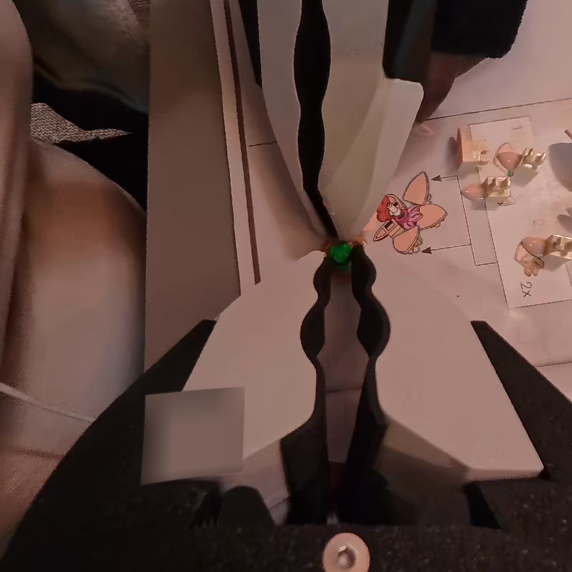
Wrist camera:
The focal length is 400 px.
distance camera the spot at pixel (393, 72) 3.8 inches
distance camera the spot at pixel (57, 296) 8.3 inches
distance camera the spot at pixel (554, 499) 2.1 inches
distance camera the spot at pixel (166, 18) 7.3 inches
distance camera the spot at pixel (160, 72) 7.1 inches
distance camera the spot at pixel (64, 226) 8.9 inches
What depth does the camera see the spot at pixel (404, 483) at? 2.7 inches
How far would I have to move to get from the spot at pixel (160, 72) to the spot at pixel (57, 296) in a straight line? 4.5 inches
